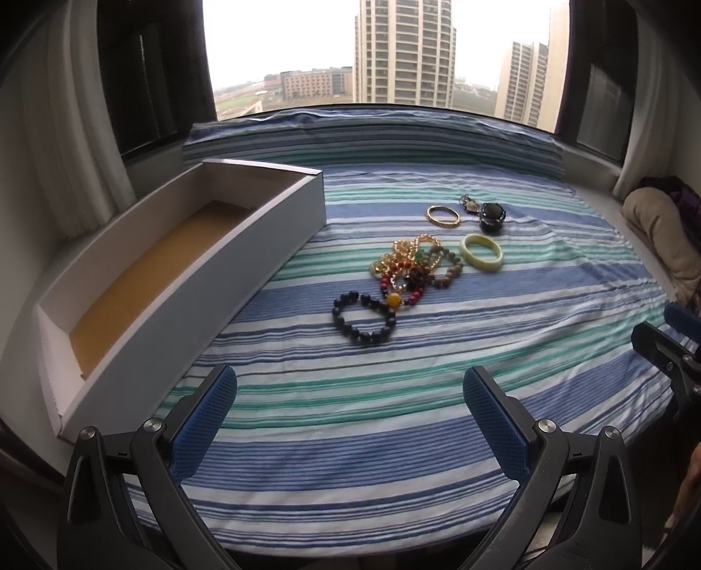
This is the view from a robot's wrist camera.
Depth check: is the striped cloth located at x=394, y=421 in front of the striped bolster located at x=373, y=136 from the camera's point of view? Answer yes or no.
yes
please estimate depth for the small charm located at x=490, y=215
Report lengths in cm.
47.1 cm
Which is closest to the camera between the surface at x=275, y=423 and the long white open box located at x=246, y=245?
the surface at x=275, y=423
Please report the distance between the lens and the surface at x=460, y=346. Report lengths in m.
0.299 m
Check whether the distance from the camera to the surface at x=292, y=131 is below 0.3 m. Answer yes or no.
no
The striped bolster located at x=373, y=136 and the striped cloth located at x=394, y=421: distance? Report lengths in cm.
65.0 cm
